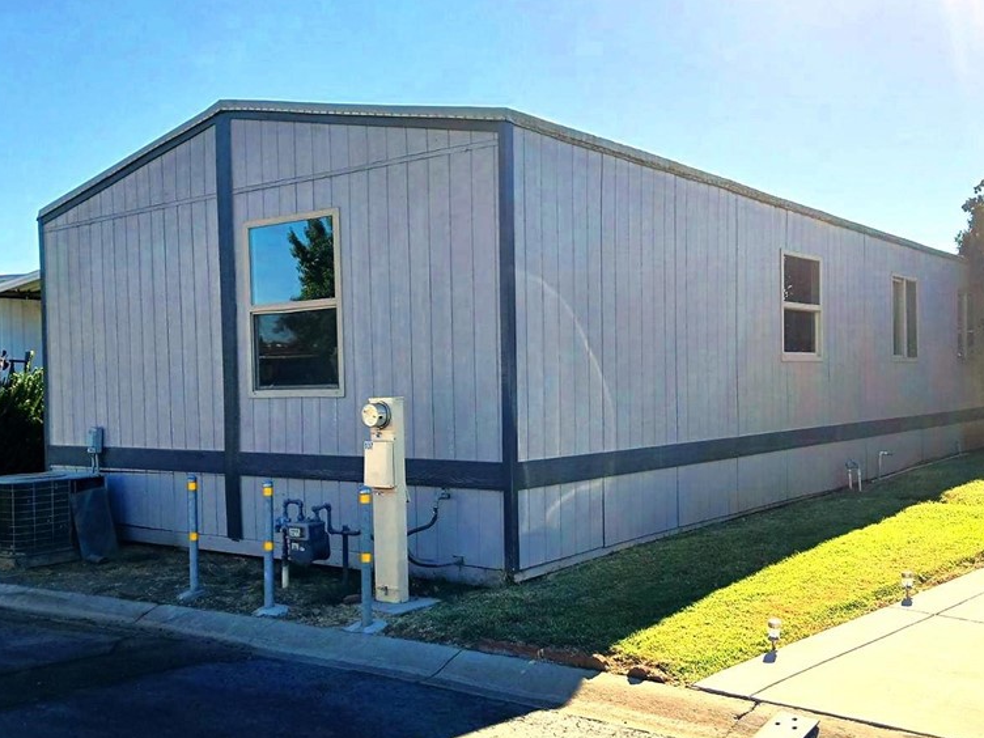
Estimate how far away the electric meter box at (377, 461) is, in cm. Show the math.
Edges: (379, 439), (379, 489)
Real size ≈ 36.8 cm
Apparent size = 489 - 439 = 50 px
Focal length ≈ 970 px
Distance from the camera = focal length · real size / apparent size = 970 · 36.8 / 50 = 713.9 cm
